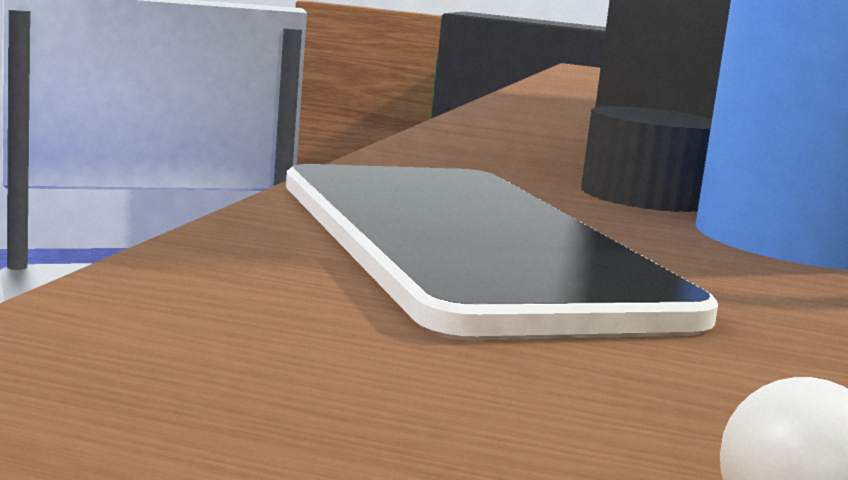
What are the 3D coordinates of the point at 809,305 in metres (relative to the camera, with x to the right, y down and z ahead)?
(0.102, 0.017, 0.300)

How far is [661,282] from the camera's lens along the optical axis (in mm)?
277

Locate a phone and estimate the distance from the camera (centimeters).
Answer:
(493, 257), 28.5 centimeters

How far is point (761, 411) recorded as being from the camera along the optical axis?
0.164 m

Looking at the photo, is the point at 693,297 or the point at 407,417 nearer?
the point at 407,417

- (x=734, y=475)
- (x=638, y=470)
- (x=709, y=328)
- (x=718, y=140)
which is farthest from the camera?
(x=718, y=140)

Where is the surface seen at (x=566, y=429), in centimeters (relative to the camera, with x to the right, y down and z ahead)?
(2.6, 3.4, 20.3)

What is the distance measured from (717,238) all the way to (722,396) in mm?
145

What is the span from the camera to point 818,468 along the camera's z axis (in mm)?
157

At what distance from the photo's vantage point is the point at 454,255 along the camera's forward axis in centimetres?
28.3

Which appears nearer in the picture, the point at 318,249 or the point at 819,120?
the point at 318,249

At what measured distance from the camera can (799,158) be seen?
34.0 centimetres

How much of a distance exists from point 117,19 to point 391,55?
1.258 m

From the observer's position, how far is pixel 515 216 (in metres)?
0.333

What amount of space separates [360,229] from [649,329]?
0.083 metres

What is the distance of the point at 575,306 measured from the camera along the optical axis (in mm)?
252

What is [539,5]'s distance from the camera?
3.752 meters

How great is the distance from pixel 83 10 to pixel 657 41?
1.217 meters
